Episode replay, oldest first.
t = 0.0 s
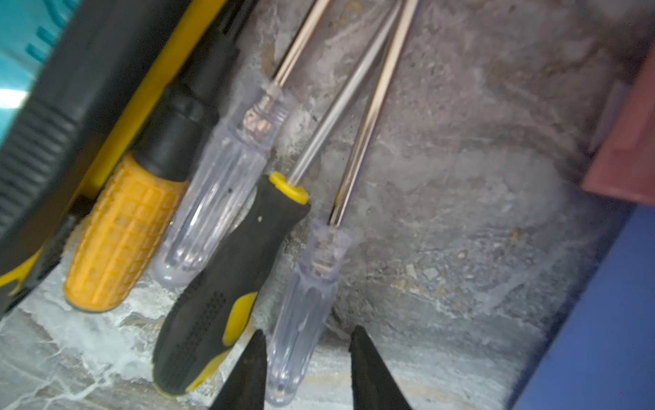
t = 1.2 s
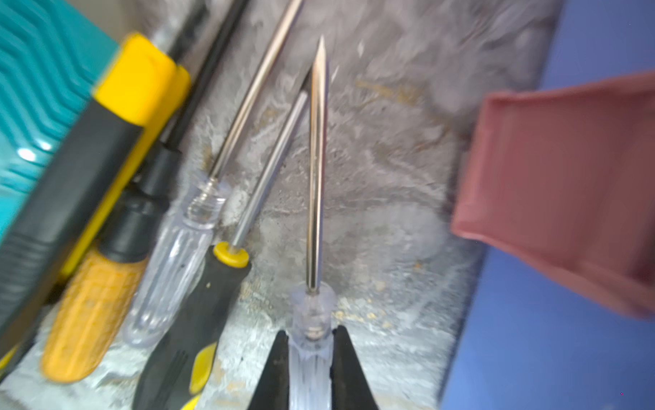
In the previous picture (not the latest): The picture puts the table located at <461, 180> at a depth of nine centimetres.
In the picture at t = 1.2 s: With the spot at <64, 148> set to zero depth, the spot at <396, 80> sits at four centimetres.
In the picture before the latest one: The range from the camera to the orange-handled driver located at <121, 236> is seven centimetres.
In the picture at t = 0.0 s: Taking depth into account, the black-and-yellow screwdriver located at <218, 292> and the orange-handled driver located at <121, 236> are three centimetres apart.
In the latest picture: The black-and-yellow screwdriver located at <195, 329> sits nine centimetres from the camera.
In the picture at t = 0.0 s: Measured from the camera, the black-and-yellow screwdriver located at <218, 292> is seven centimetres away.
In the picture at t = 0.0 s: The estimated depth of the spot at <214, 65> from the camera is six centimetres.
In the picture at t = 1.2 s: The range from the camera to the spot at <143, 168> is eight centimetres.
